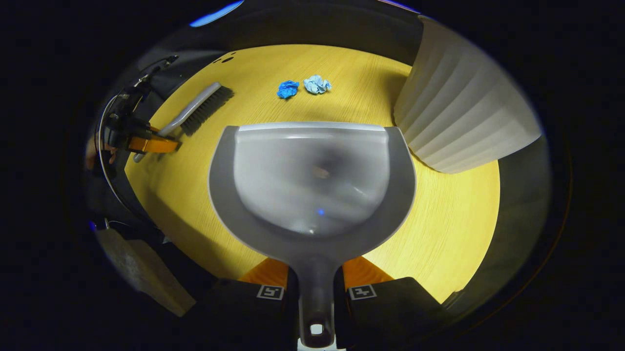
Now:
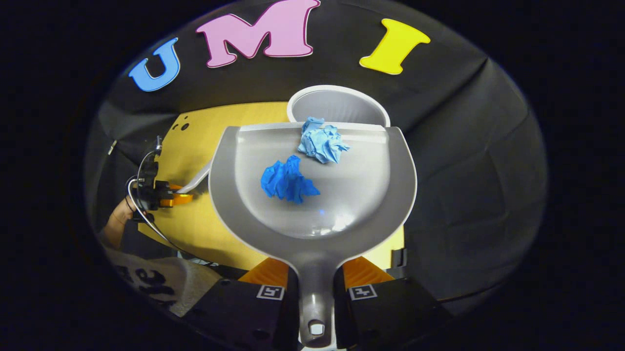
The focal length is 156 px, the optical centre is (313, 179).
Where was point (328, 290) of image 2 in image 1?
on the gripper
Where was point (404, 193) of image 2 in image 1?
moved
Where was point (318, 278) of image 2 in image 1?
on the gripper
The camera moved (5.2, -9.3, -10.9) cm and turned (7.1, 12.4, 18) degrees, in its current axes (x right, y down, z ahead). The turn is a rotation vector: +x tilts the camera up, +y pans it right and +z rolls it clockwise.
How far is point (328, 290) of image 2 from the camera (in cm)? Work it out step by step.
In image 1: it moves with the camera, so can't triangulate
Estimated depth: about 8.2 cm
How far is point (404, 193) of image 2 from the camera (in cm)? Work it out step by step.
In image 1: it moved, so can't triangulate
Estimated depth: about 14.3 cm
